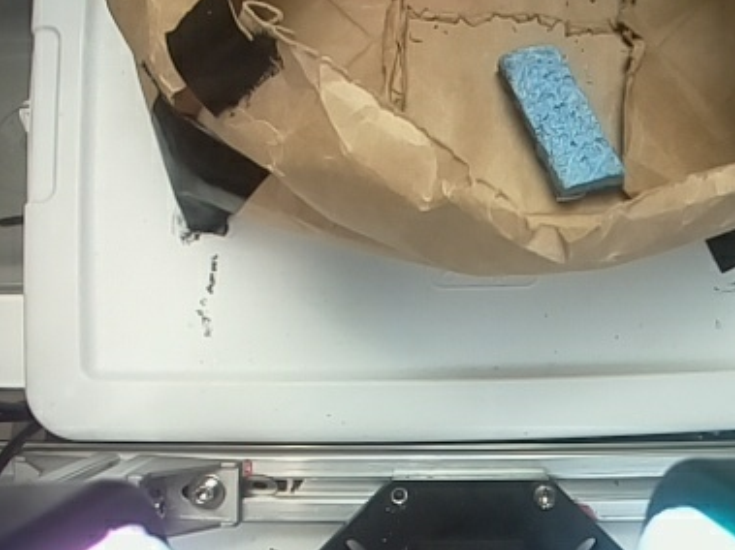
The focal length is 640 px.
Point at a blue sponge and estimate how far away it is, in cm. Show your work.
Position in the image: (580, 159)
Opposite edges: (530, 47), (594, 191)
Size in pixels = sqrt((594 - 530)**2 + (191 - 47)**2) = 158 px
Physical size ~ 6.9 cm
Depth = focal length * physical size / size in pixels = 640 * 6.9 / 158 = 27.9 cm
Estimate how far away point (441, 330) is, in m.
0.28
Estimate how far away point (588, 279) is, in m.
0.28
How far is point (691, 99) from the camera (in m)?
0.28
